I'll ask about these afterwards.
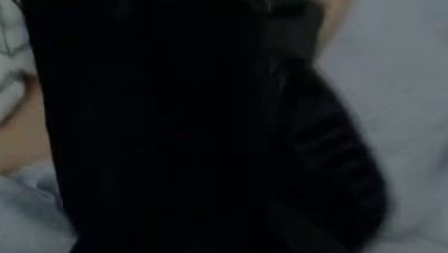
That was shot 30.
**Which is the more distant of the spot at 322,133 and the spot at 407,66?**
the spot at 407,66

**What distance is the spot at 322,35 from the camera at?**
0.213m

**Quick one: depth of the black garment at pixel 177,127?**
0.151m

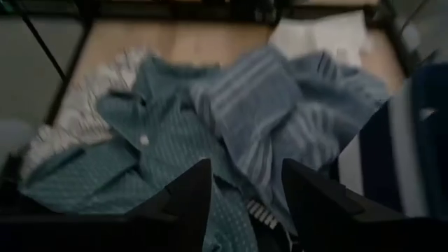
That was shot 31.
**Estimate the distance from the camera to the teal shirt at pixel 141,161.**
0.308m

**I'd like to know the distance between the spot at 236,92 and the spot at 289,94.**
0.079m

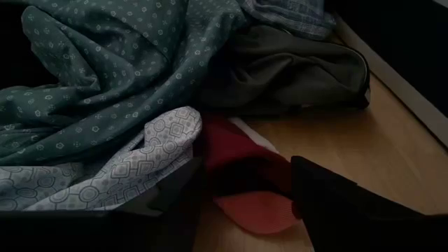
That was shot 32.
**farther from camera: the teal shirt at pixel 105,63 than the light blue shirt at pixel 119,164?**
yes

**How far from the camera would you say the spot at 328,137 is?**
0.195m

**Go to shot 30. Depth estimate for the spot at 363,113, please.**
0.216m

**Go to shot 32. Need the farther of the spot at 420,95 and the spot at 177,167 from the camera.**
the spot at 420,95

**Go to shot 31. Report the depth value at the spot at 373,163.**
0.224m

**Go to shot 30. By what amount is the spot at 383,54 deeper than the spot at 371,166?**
0.044m

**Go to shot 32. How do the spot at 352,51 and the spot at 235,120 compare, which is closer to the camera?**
the spot at 352,51

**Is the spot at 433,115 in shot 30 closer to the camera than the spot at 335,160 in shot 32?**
no

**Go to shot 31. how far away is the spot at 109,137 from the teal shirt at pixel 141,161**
0.091m

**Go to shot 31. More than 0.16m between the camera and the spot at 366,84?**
yes

